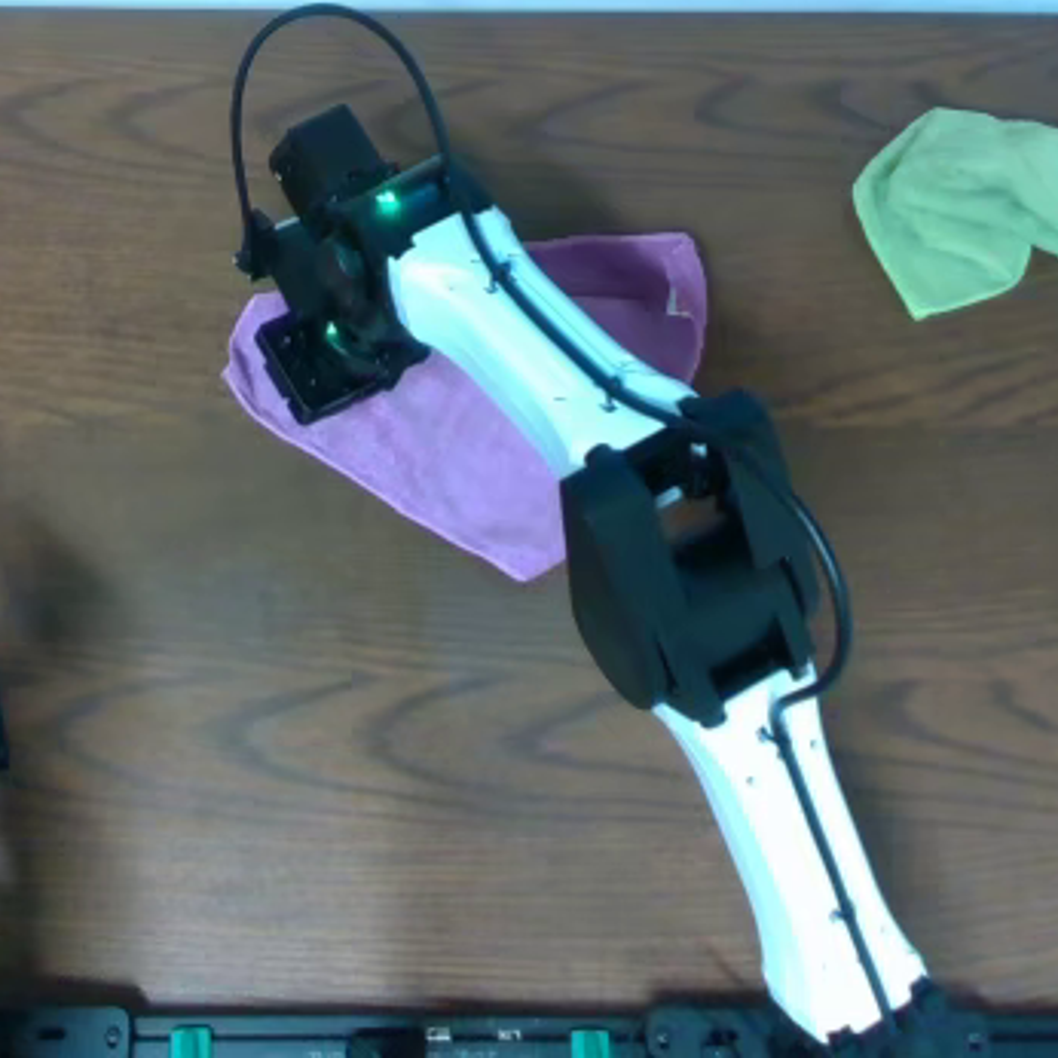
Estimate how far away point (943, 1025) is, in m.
0.681
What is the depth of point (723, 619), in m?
0.599
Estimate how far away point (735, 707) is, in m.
0.613
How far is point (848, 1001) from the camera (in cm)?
66.5
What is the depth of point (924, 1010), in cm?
67.5
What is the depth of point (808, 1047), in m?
0.690
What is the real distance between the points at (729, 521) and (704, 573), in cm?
3.4
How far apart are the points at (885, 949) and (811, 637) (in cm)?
17.2
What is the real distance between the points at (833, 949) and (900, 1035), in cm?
6.3
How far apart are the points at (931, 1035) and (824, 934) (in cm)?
8.7
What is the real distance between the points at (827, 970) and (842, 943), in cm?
1.5
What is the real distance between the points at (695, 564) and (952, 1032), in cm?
28.4
